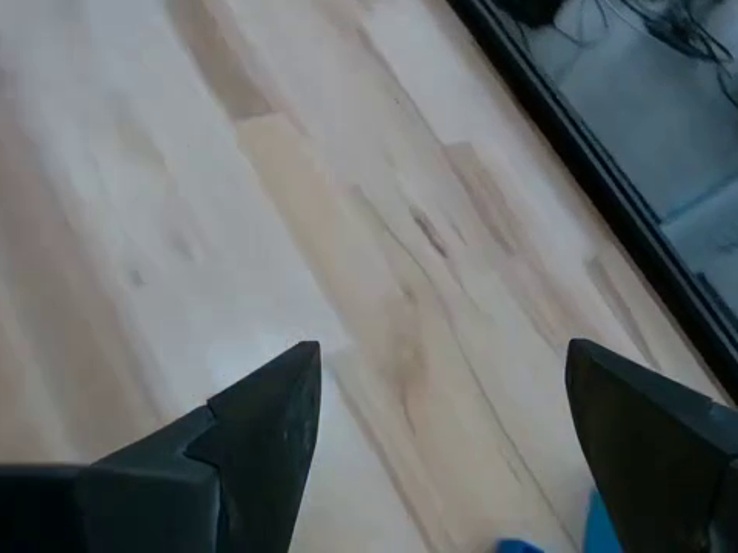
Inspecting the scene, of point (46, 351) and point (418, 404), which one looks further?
point (418, 404)

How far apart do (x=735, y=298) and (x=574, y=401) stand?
2053 mm

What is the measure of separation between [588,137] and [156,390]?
0.339 m

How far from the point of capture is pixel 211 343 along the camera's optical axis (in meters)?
0.242

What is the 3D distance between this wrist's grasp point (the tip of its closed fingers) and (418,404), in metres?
0.161

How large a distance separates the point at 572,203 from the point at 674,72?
2.328 m

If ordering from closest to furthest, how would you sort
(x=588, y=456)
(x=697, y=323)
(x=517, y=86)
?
(x=588, y=456), (x=697, y=323), (x=517, y=86)

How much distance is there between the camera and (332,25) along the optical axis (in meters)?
0.361

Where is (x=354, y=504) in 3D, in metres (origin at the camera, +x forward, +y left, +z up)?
(0.231, 0.007, -0.106)

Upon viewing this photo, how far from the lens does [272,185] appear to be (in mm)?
290

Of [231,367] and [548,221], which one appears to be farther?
[548,221]

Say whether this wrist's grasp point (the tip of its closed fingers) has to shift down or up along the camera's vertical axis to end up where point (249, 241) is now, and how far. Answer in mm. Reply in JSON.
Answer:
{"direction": "up", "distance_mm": 38}

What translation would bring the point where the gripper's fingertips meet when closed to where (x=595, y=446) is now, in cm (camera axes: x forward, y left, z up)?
(-1.9, -2.6, -1.2)

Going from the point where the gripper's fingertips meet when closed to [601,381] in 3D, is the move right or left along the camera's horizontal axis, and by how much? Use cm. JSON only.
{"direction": "right", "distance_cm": 2.6}

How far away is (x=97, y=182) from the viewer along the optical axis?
25.9 cm

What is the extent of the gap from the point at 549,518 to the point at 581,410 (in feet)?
0.650

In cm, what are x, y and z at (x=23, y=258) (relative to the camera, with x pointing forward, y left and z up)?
(23.3, 15.7, 0.8)

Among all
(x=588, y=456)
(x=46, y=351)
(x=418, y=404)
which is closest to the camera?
(x=588, y=456)

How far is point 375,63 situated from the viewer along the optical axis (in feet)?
1.176

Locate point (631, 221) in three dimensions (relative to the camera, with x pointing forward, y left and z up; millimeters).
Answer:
(355, -191, 40)

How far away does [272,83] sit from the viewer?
0.321m

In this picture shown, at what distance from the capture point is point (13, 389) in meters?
0.211

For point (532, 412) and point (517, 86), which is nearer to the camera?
point (532, 412)

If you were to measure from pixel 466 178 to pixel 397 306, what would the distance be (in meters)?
0.113

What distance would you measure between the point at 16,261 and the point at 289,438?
209mm

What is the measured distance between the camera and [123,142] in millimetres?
272

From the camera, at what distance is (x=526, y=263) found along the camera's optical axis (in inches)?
12.78
